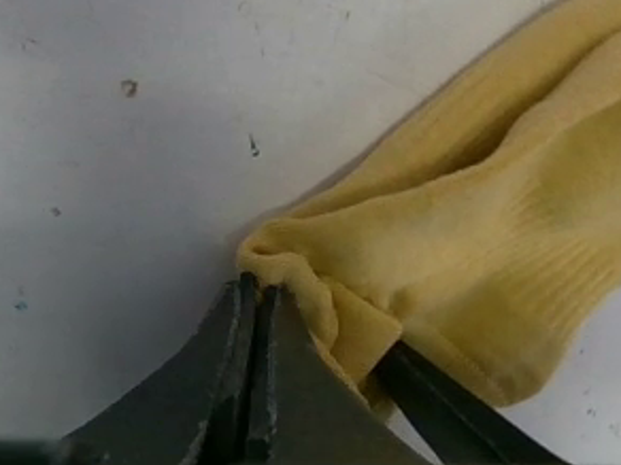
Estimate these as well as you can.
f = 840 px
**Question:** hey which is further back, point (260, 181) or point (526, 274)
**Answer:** Point (526, 274).

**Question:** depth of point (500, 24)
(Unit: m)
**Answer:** 0.162 meters.

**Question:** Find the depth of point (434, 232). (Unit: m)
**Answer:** 0.159 meters.

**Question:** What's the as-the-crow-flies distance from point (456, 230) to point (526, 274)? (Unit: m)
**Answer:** 0.028 meters.

